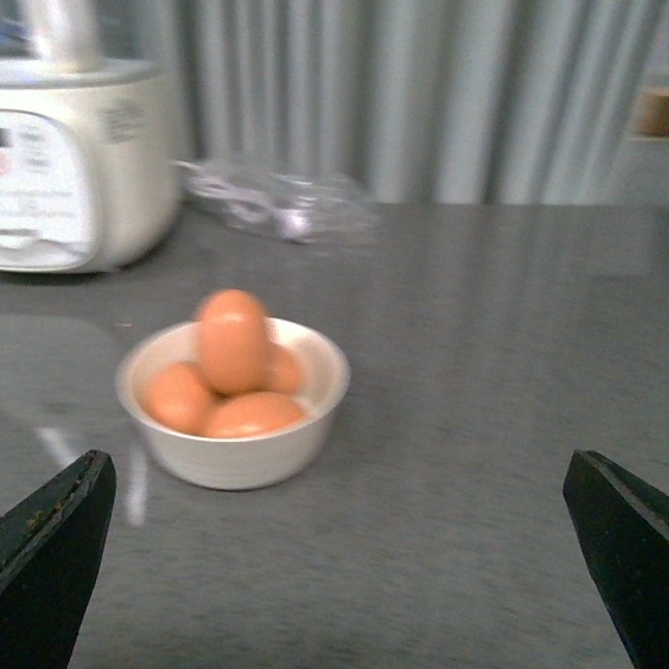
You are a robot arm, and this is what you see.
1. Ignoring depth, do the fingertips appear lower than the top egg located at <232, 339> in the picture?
yes
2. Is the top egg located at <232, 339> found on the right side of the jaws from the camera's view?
no
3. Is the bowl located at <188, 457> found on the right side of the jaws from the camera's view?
no
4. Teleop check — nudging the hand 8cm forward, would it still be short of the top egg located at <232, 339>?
yes
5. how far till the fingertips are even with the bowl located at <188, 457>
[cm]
13.1cm
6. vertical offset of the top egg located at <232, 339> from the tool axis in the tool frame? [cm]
7.3cm down
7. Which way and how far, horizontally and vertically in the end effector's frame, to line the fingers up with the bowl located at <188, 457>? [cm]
5.6cm left / 11.6cm down
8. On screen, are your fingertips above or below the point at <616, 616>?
above
